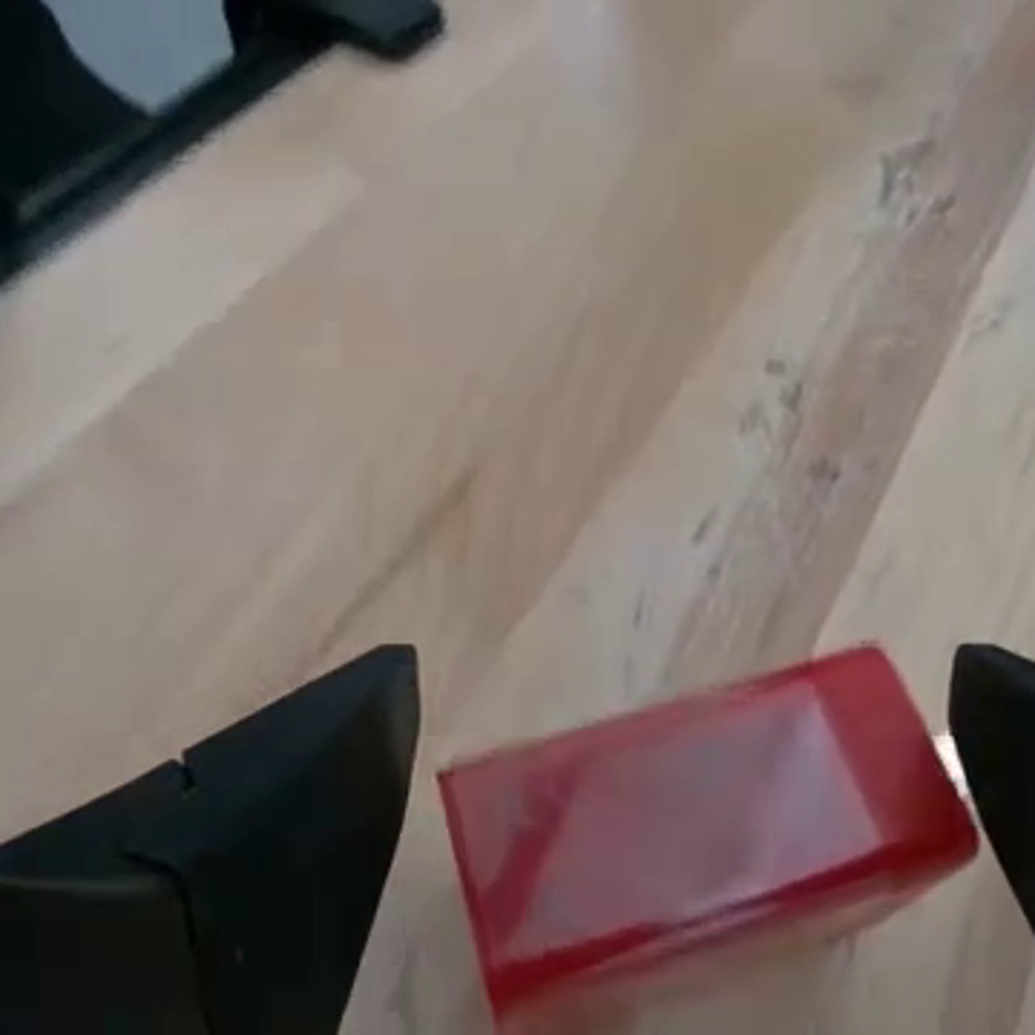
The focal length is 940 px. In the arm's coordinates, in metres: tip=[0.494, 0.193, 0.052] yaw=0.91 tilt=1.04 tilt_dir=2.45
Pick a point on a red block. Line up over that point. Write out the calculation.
Red block: pixel (697, 823)
Going straight down, the gripper lands at: (684, 680)
Gap right in the picture: about 0.000 m
Gap up in the picture: about -0.018 m
Picture right, in the arm's axes = (cos(yaw), sin(yaw)) = (cos(0.91), sin(0.91)) = (0.614, 0.790)
Picture up, in the arm's axes = (-sin(yaw), cos(yaw)) = (-0.790, 0.614)
Move = gap right * picture right + gap up * picture up = 0.000 * (0.614, 0.790) + (-0.018) * (-0.790, 0.614) = (0.014, -0.011) m
Goal = tip + move = (0.494, 0.193) + (0.014, -0.011) = (0.508, 0.182) m
Distance to move = sqrt(0.014^2 + (-0.011)^2) = 0.018 m
Lined up before the move (within 0.02 m)? 0.018 < 0.02, so yes
